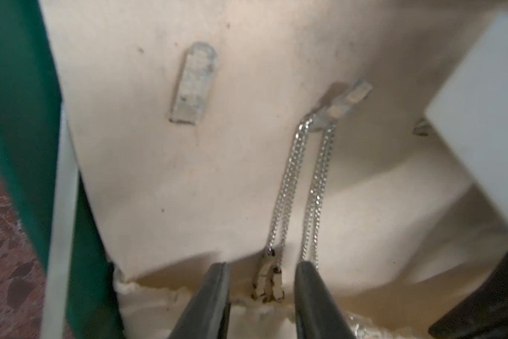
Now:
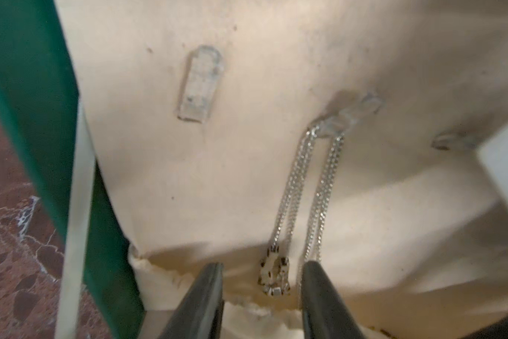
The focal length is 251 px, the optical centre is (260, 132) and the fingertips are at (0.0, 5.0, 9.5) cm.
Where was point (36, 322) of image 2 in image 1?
[31, 309]
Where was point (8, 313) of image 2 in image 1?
[1, 300]
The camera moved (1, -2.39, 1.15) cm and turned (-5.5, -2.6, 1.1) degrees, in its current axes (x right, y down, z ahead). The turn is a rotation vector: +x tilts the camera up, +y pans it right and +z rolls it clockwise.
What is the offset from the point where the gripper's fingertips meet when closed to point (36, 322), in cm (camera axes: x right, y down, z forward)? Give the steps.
Same point in image 1: (31, 309)
Lens distortion: small
With the camera's turn undone = (31, 309) rotated by (5.5, 2.6, -1.1) degrees = (66, 273)
Shift in y = 273 - 322 = -49 px
Pixels from centre = 273 - 132 = 141 px
Depth = (focal length × move down - pixels from centre × move ahead) / shift = (251 × (-2.39) - 141 × 1.15) / (-49) = (-599.89 - 162.15) / (-49) = -762.04 / (-49) = 15.6 cm
Right of the camera ≈ -14.0 cm
Down from the camera ≈ 11.1 cm
Offset = (right, down, depth) - fingertips = (-14.0, 11.1, 15.6) - (0.0, 5.0, 9.5) = (-14.0, 6.1, 6.1) cm
If I closed now, would that point be between the fingertips? no
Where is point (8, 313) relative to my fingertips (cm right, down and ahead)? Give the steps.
Same point in image 1: (1, 300)
Lens distortion: small
With the camera's turn undone = (1, 300) rotated by (5.5, 2.6, -1.1) degrees = (39, 265)
Shift in y = 265 - 313 = -48 px
Pixels from centre = 265 - 132 = 133 px
Depth = (focal length × move down - pixels from centre × move ahead) / shift = (251 × (-2.39) - 133 × 1.15) / (-48) = (-599.89 - 152.95) / (-48) = -752.84 / (-48) = 15.7 cm
Right of the camera ≈ -15.9 cm
Down from the camera ≈ 10.6 cm
Offset = (right, down, depth) - fingertips = (-15.9, 10.6, 15.7) - (0.0, 5.0, 9.5) = (-15.9, 5.6, 6.2) cm
If I closed now, would that point be between the fingertips? no
